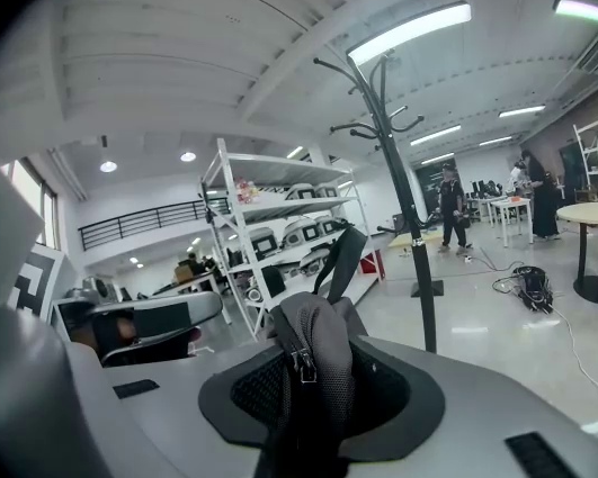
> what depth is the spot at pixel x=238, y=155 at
around 123.0 centimetres
